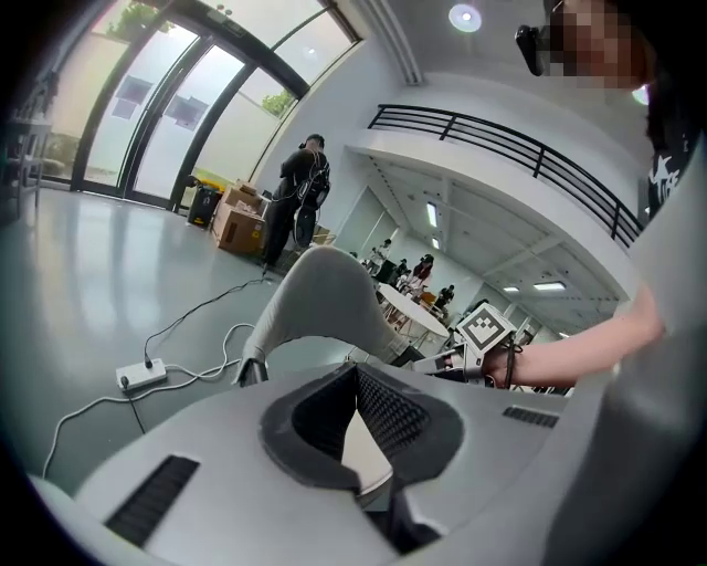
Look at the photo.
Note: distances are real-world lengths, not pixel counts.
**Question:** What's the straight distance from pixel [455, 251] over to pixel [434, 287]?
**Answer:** about 1.43 m

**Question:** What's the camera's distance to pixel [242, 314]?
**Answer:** about 1.04 m

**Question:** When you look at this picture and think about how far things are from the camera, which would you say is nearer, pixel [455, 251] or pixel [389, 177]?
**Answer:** pixel [389, 177]

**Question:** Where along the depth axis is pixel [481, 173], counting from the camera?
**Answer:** about 1.59 m

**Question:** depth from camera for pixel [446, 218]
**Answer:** about 3.63 m

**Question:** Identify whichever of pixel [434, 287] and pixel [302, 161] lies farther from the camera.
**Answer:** pixel [434, 287]

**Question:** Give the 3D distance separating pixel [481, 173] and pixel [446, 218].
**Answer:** about 2.15 m

